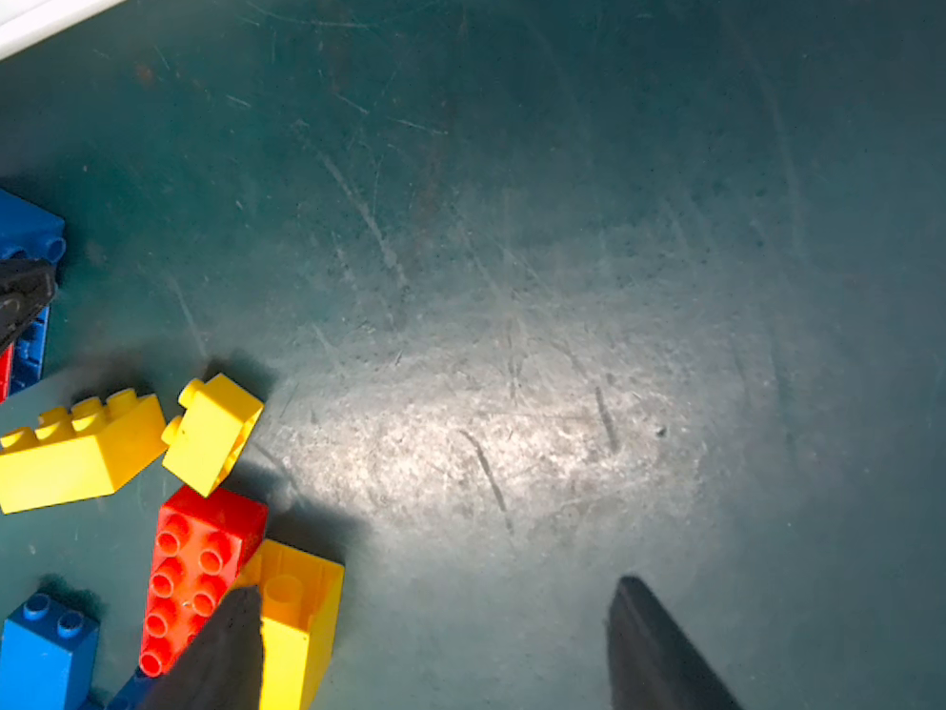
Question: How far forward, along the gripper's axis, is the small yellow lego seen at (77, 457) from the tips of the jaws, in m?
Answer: 0.100 m

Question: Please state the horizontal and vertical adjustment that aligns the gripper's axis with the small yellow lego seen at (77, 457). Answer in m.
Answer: 0.110 m left / 0.061 m down

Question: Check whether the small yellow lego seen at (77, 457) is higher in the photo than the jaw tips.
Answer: yes

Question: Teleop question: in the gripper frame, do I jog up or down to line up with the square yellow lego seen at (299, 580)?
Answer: down

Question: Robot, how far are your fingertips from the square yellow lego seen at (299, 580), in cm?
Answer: 14.2 cm

